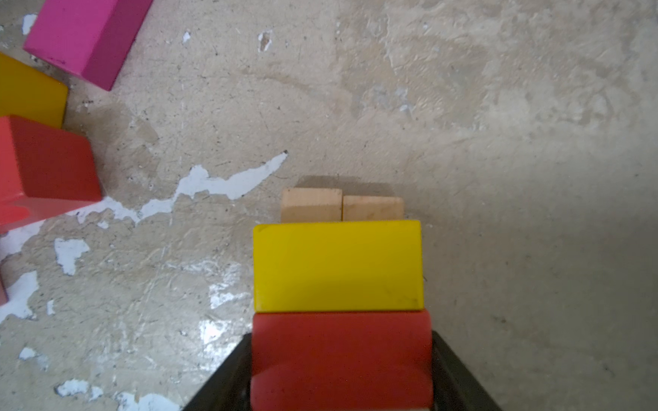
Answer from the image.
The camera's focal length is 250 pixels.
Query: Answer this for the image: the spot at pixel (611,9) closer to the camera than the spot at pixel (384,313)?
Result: No.
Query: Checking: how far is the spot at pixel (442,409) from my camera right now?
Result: 3.2 in.
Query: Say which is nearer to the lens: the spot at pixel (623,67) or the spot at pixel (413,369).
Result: The spot at pixel (413,369).
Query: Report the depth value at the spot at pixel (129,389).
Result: 4.6 in.
